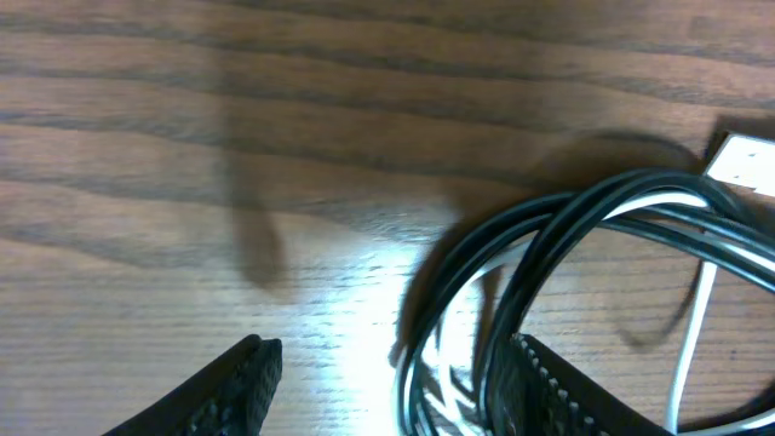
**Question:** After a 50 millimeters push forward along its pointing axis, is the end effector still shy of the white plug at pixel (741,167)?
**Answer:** no

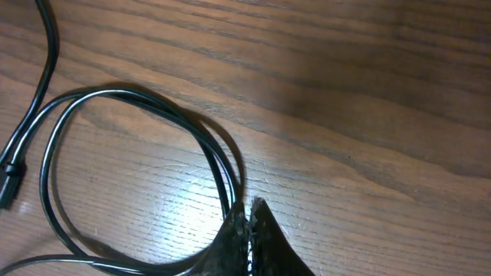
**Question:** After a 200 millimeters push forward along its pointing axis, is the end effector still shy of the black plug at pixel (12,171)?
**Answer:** no

